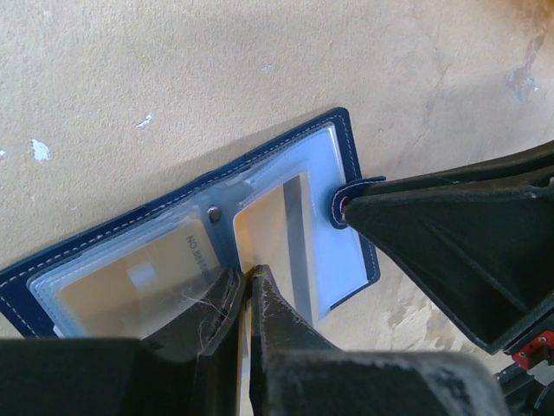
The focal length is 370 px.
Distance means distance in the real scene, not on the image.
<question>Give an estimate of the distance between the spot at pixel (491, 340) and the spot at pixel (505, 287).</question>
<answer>2.1 cm</answer>
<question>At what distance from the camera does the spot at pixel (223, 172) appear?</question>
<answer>15.8 cm</answer>
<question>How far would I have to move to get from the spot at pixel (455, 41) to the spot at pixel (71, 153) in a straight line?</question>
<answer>19.8 cm</answer>
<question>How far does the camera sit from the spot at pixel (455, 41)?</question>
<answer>20.2 cm</answer>
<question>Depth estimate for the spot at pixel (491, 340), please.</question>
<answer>13.9 cm</answer>
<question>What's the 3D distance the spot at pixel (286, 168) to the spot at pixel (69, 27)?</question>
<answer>9.6 cm</answer>
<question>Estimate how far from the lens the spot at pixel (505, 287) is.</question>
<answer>13.6 cm</answer>
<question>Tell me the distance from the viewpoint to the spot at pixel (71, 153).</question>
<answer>12.9 cm</answer>
